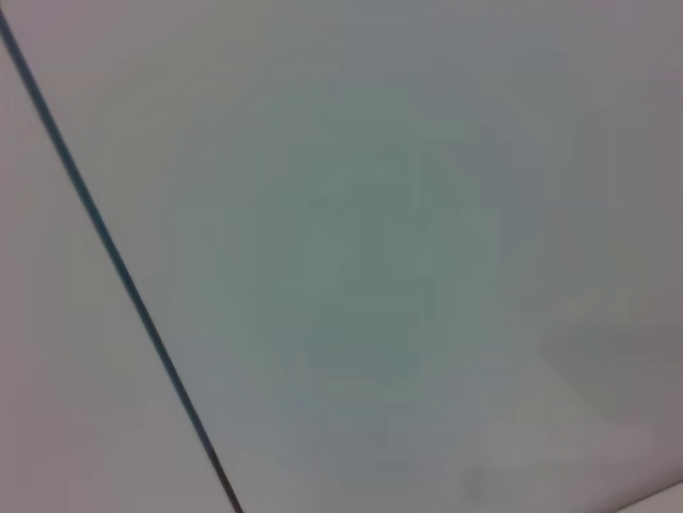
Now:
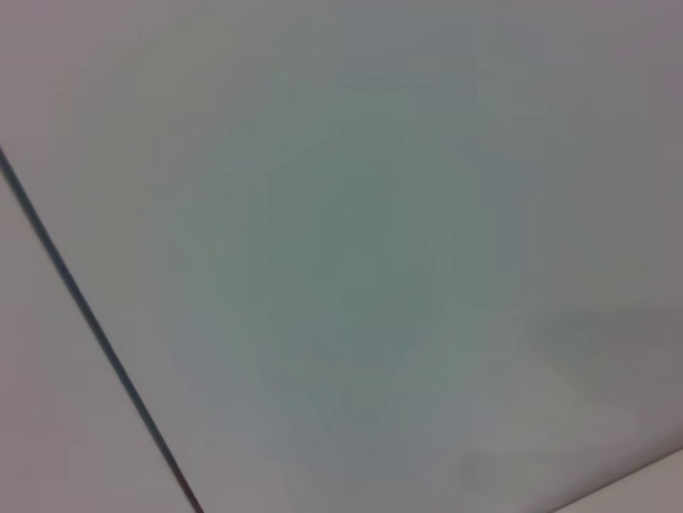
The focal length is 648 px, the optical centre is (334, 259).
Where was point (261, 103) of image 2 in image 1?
[320, 113]
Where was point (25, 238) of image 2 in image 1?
[89, 239]
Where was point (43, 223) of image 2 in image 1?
[107, 225]
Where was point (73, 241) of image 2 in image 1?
[134, 242]
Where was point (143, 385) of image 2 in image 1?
[193, 384]
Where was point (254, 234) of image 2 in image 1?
[306, 240]
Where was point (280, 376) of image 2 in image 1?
[324, 380]
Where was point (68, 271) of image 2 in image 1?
[128, 272]
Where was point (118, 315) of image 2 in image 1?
[173, 316]
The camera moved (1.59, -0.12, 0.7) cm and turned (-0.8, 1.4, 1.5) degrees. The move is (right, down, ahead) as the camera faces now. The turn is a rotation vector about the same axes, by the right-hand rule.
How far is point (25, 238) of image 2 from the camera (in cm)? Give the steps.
In image 1: (89, 239)
Lens distortion: small
Corrected for the turn = (89, 239) rotated by (0.8, -1.4, -1.5) degrees = (70, 236)
Shift in x = 70 - 25 = 45 px
Pixels from centre = 70 - 334 = -264 px
Depth = (focal length · move right - pixels from centre · move ahead) / shift = (648 · 1.59 - (-264) · 0.7) / 45 = (1030.32 - (-184.8)) / 45 = 1215.12 / 45 = 27.0 cm
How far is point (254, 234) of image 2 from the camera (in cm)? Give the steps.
In image 1: (306, 240)
Lens distortion: small
Corrected for the turn = (306, 240) rotated by (0.8, -1.4, -1.5) degrees = (289, 232)
Shift in x = 289 - 254 = 35 px
Pixels from centre = 289 - 334 = -45 px
Depth = (focal length · move right - pixels from centre · move ahead) / shift = (648 · 1.59 - (-45) · 0.7) / 35 = (1030.32 - (-31.5)) / 35 = 1061.82 / 35 = 30.3 cm
